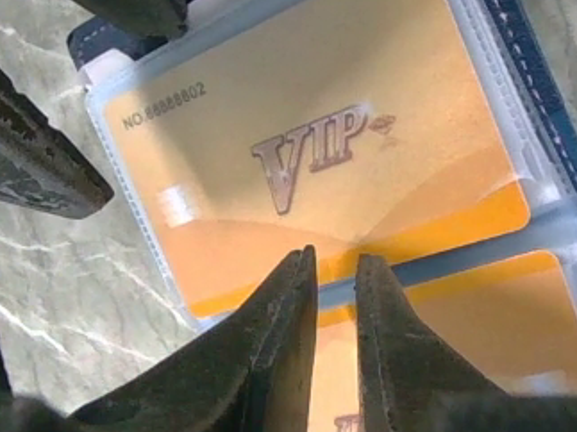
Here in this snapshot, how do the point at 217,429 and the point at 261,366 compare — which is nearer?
the point at 217,429

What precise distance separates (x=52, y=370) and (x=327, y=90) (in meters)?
0.136

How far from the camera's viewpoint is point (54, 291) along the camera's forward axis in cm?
22.5

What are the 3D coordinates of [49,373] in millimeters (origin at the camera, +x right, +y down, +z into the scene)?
(-69, 46, 236)

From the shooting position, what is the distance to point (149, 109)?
167 mm

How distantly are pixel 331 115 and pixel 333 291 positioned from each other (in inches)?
1.42

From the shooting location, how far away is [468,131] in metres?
0.134

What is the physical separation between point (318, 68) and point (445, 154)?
2.9cm

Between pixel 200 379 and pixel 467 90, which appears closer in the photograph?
pixel 200 379

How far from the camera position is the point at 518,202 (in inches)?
5.34

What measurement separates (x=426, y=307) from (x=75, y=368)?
12.1 centimetres

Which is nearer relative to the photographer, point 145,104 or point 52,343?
point 145,104

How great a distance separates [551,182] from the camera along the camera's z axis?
13.6 cm

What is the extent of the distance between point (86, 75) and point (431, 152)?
0.277ft

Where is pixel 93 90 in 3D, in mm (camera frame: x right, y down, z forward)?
(-43, -28, 176)

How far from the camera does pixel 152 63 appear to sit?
16.5 cm

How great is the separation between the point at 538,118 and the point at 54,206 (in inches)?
3.46

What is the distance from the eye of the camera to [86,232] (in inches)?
8.39

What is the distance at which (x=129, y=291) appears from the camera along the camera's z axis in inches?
8.31

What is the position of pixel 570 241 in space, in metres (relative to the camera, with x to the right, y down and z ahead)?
(0.052, 0.005, 0.138)

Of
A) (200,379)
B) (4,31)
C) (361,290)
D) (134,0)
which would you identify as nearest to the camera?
(200,379)

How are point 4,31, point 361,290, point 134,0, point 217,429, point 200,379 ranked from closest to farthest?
point 217,429
point 200,379
point 361,290
point 134,0
point 4,31

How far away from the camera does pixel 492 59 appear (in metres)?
0.132
